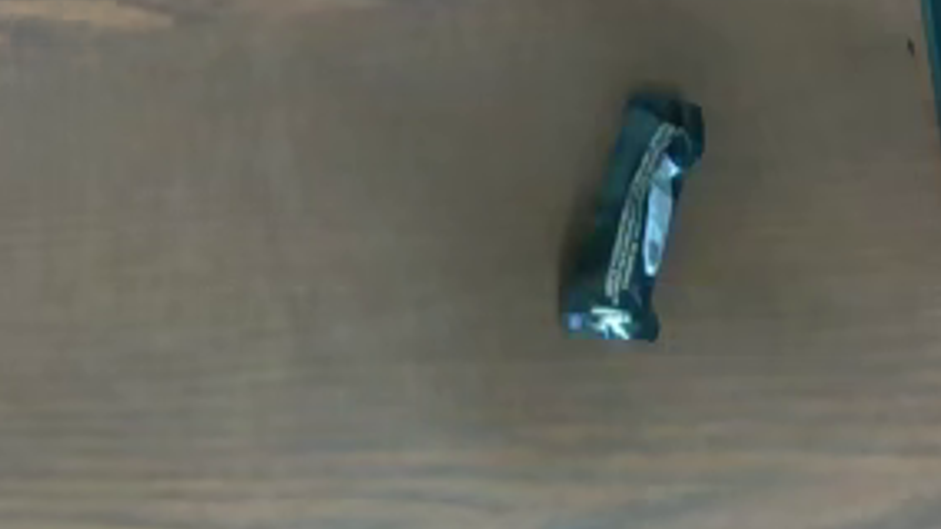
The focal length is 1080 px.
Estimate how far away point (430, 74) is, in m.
0.372
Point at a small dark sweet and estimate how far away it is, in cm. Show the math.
Location: (613, 281)
Opposite edges: (604, 338), (660, 98)
Apparent size = √((660 − 604)² + (338 − 98)²) = 246 px
Real size ≈ 8.0 cm
Distance from the camera = focal length × real size ÷ apparent size = 1080 × 8.0 ÷ 246 = 35.1 cm
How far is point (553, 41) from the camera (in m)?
0.374
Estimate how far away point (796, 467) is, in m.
0.342
